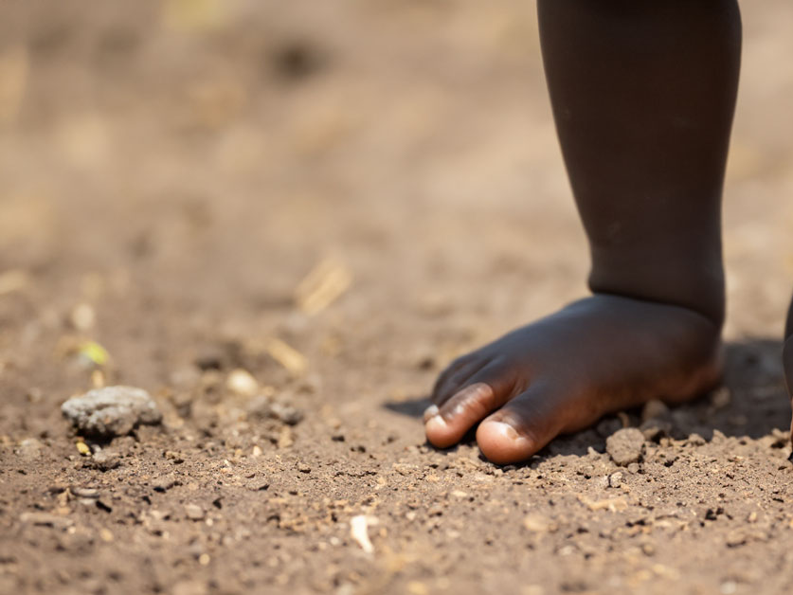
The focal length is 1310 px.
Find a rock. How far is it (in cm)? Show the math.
Position in the image: (110, 411)
Endpoints: (63, 414), (157, 407)
Size in the image = √((157 - 63)² + (414 - 407)²) = 94 px
Physical size ≈ 3.6 cm
Depth = focal length · physical size / size in the image = 1310 · 3.6 / 94 = 50.2 cm
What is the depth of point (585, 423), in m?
0.523
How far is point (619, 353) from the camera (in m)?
0.533
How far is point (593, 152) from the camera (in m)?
0.532
